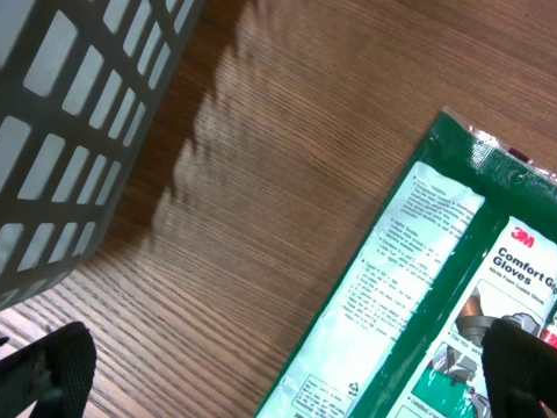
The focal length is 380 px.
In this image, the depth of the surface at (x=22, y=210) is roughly 155 millimeters.
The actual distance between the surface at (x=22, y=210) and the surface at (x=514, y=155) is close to 290 millimeters.
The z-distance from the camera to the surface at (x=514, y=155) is 257 millimeters.
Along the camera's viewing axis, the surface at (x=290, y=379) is 237 millimeters out.
